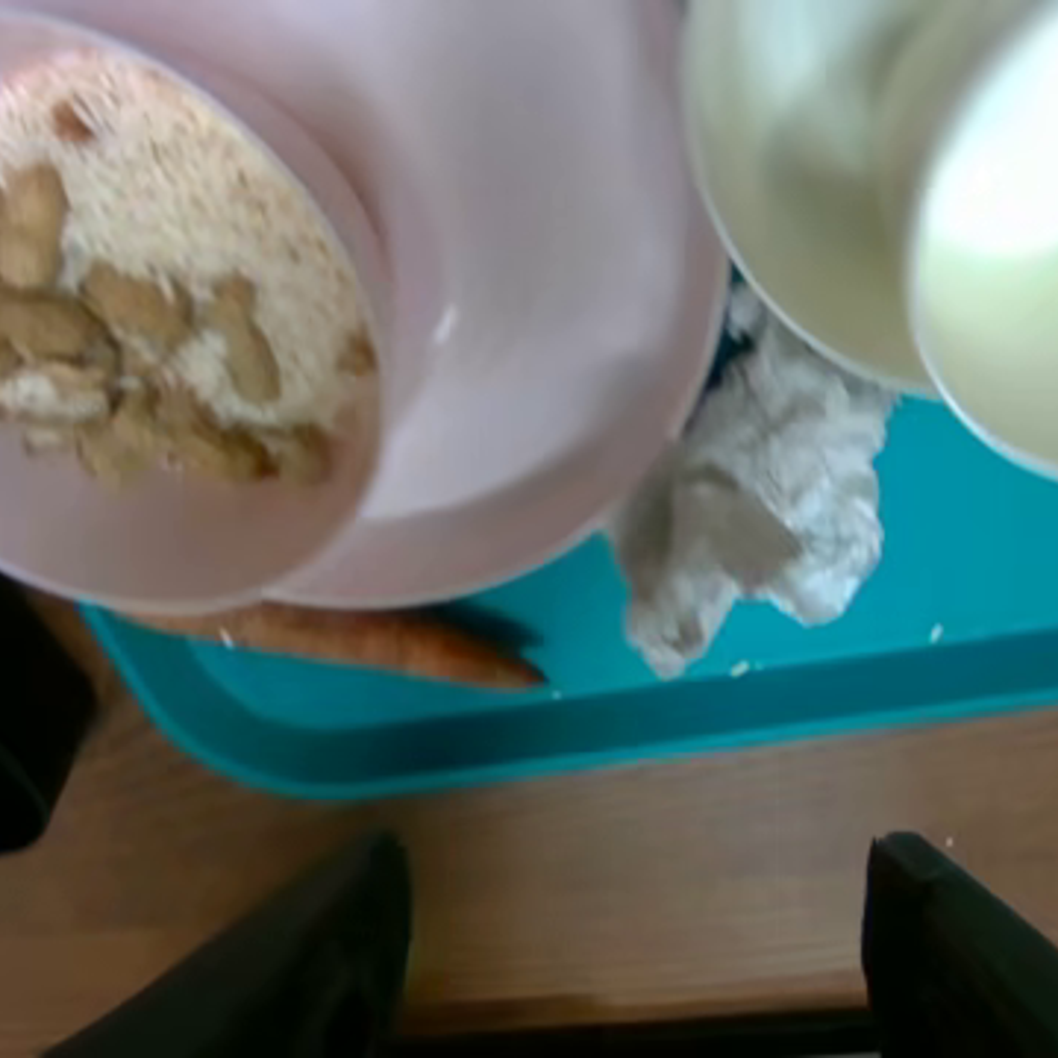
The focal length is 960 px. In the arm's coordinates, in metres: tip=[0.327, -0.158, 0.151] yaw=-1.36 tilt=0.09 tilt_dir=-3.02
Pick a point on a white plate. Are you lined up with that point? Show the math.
White plate: pixel (492, 107)
Spot straight below the gripper: (646, 355)
Gap right in the picture ≈ -0.032 m
Gap up in the picture ≈ 0.051 m
Picture right, in the arm's axes = (cos(yaw), sin(yaw)) = (cos(-1.36), sin(-1.36)) = (0.209, -0.978)
Picture up, in the arm's axes = (-sin(yaw), cos(yaw)) = (0.978, 0.209)
Move = gap right * picture right + gap up * picture up = -0.032 * (0.209, -0.978) + 0.051 * (0.978, 0.209) = (0.043, 0.042) m
New position = tip + move = (0.327, -0.158) + (0.043, 0.042) = (0.370, -0.116) m
Length of the move = sqrt(0.043^2 + 0.042^2) = 0.060 m
Lined up (within 0.02 m)? 0.060 >= 0.02, so no
